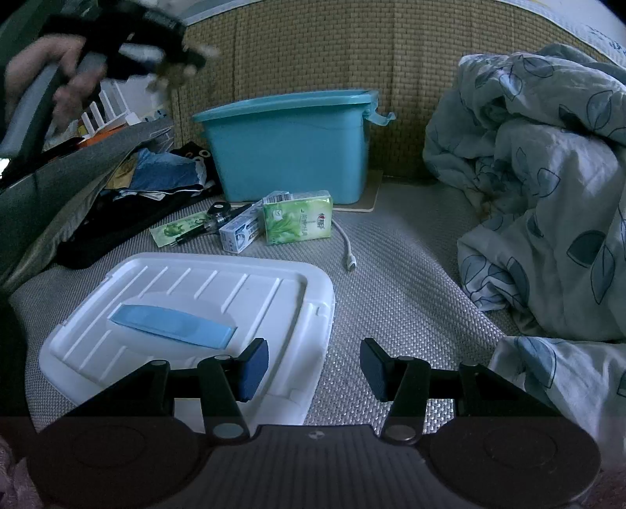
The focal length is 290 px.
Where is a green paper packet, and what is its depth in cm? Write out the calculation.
Location: (294, 216)
Edges: (265, 220), (331, 213)
Apparent size = sqrt((331 - 265)^2 + (220 - 213)^2) = 66 px
True size: about 7.2 cm
Depth = focal length * true size / apparent size = 290 * 7.2 / 66 = 31.6 cm
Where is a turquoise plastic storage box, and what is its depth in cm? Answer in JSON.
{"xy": [307, 140], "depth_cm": 34.3}
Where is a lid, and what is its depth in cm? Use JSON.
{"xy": [283, 303], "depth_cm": 23.0}
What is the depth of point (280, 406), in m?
0.153
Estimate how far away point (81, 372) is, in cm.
16.9
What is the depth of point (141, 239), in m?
0.378
